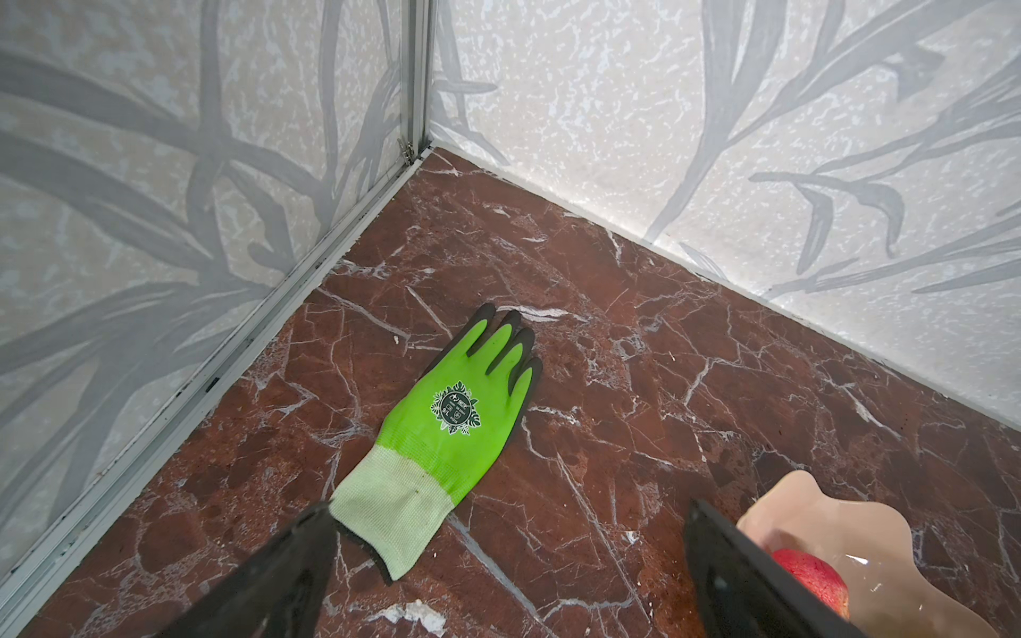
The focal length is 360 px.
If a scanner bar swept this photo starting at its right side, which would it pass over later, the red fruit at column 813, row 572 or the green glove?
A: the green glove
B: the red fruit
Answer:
A
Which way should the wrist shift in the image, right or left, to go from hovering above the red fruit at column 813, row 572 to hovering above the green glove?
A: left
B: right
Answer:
A
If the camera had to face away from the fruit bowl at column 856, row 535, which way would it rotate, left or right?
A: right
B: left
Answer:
B
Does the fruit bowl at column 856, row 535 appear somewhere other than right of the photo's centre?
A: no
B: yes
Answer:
A
